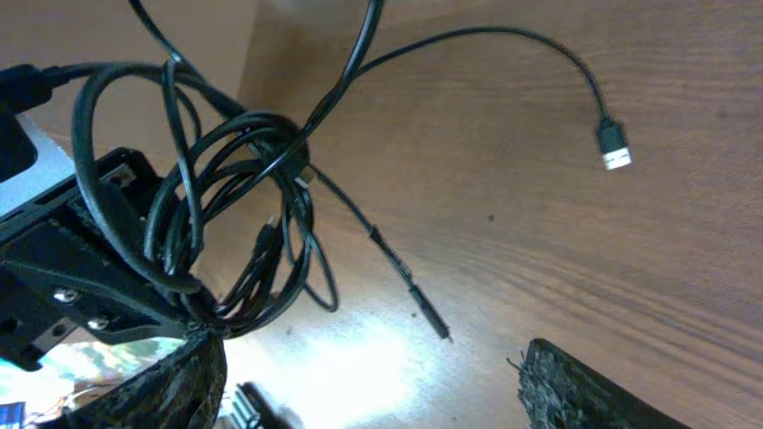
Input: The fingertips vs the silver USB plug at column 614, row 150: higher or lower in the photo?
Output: Lower
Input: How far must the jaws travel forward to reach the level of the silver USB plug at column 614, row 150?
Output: Approx. 21.3 cm
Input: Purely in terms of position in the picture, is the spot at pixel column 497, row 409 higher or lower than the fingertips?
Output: Lower
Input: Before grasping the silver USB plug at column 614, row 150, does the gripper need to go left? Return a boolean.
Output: False
